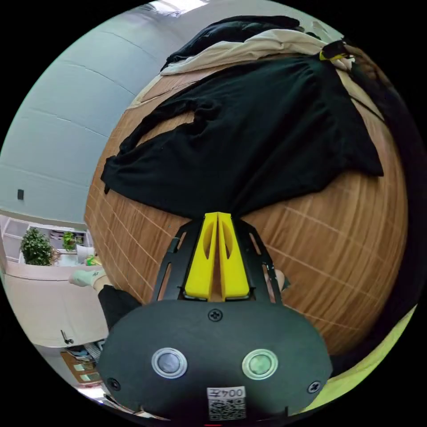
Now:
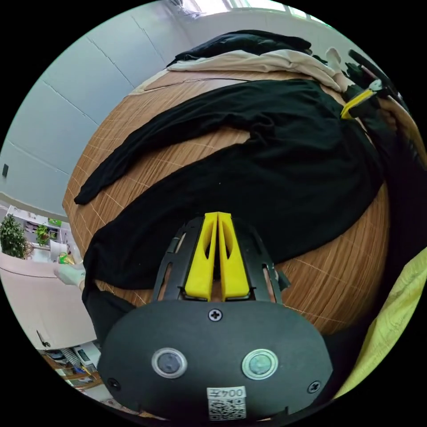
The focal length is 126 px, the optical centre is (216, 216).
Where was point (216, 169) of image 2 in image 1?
[189, 201]
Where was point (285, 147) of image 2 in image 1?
[264, 165]
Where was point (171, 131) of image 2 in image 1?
[154, 157]
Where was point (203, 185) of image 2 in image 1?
[178, 219]
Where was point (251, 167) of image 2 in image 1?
[221, 197]
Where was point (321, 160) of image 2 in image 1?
[315, 177]
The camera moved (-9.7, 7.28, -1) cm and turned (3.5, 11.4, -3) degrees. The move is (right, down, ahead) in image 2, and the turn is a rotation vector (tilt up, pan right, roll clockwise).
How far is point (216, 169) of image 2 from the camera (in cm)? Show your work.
Same point in image 1: (189, 201)
Lens distortion: small
Without the rotation = (189, 201) rotated by (-3.5, -11.4, 3) degrees = (162, 206)
Disparity in x = 162 - 216 = -54 px
Pixels from centre = 162 - 216 = -54 px
Depth = (focal length * move right - pixels from centre * move ahead) / disparity = (126 * (-9.7) - (-54) * (-1)) / (-54) = (-1222.2 - 54) / (-54) = -1276.2 / (-54) = 23.6 cm
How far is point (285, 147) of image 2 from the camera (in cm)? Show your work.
Same point in image 1: (264, 165)
Lens distortion: too large to triangulate
Estimated depth ≈ 21.1 cm
